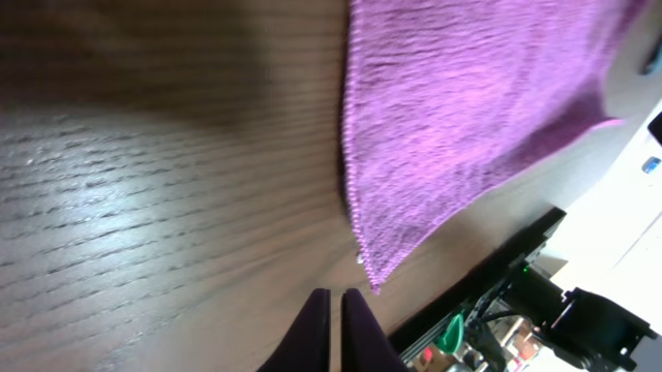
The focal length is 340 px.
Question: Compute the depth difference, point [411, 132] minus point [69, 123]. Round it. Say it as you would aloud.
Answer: Three inches

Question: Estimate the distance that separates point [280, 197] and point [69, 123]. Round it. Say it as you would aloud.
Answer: Three inches

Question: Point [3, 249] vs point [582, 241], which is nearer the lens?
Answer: Point [3, 249]

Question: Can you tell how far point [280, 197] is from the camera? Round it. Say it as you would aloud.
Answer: Five inches

